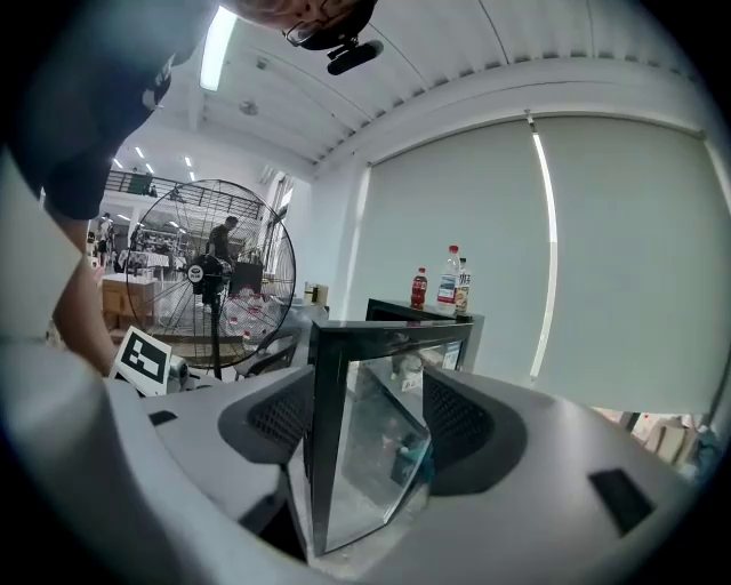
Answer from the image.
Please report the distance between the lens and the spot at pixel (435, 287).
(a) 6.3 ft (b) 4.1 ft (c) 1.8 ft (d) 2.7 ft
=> (b)
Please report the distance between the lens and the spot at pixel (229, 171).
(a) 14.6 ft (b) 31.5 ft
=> (a)
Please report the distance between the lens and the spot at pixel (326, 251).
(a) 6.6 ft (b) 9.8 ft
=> (a)
